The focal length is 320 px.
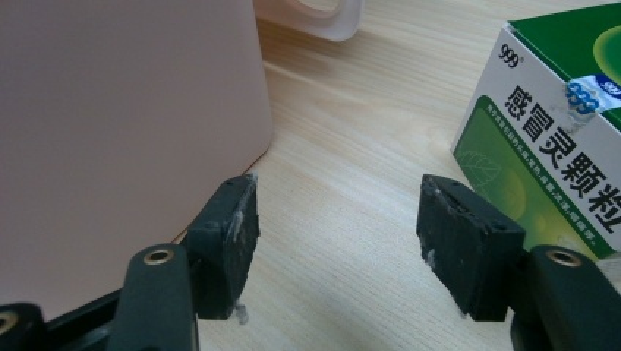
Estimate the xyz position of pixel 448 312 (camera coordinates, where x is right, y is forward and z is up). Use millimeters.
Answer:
(59, 134, -58)

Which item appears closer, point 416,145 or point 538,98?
point 538,98

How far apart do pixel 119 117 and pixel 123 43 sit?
0.081ft

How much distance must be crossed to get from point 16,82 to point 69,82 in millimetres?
12

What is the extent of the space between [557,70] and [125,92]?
146 mm

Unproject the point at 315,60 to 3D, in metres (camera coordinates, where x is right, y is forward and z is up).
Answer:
(0.004, 0.245, 0.088)

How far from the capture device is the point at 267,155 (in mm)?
191

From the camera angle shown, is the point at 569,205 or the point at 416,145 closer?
the point at 569,205

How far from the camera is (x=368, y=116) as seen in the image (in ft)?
0.68

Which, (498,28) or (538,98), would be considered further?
(498,28)

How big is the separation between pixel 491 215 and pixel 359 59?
0.20 m

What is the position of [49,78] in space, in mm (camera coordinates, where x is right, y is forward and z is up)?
(-71, 86, 26)

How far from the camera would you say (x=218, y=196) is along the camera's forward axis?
84 millimetres

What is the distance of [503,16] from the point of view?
26.9cm

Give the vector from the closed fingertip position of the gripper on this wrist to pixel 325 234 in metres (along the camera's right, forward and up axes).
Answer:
(-0.001, 0.046, -0.023)

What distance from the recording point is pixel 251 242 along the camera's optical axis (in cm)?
9.1

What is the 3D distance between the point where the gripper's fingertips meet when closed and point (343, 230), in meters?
0.05

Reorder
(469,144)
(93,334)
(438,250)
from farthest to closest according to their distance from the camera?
(469,144) → (438,250) → (93,334)

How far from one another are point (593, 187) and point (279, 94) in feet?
0.58

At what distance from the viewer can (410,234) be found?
0.511 ft

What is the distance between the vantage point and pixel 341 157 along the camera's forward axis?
0.19 m

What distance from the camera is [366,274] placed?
145 mm

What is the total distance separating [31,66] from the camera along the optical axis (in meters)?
0.08

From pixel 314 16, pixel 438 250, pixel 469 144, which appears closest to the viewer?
pixel 438 250

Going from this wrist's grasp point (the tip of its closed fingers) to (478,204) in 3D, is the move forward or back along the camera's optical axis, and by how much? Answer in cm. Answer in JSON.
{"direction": "back", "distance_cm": 3.5}

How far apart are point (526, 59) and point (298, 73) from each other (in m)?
0.15

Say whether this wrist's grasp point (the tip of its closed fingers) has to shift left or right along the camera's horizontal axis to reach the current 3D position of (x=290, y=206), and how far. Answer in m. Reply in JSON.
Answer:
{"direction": "left", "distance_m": 0.019}
